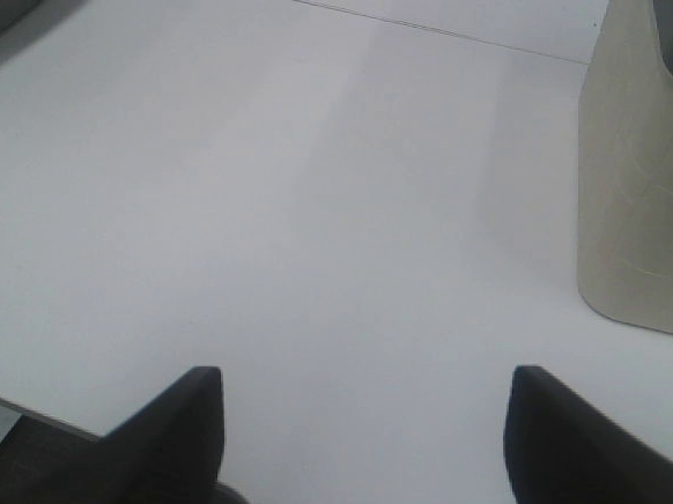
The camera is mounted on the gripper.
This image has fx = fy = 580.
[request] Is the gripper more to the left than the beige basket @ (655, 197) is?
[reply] Yes.
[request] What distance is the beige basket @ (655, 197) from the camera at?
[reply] Roughly 34.2 centimetres.
